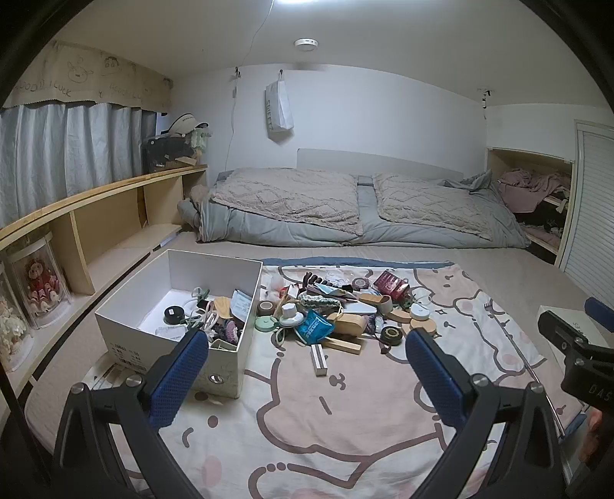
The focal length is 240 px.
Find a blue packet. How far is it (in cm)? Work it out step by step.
Location: (316, 328)
Endpoints: (304, 341), (323, 317)
Apparent size = sqrt((323 - 304)**2 + (341 - 317)**2) = 31 px
True size ~ 6.2 cm
Distance from the camera = focal length * true size / apparent size = 240 * 6.2 / 31 = 48.0 cm
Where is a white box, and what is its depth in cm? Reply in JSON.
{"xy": [169, 278], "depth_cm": 56.2}
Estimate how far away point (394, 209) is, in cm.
106.8
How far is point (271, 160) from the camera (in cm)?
129.8
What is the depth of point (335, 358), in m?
0.423
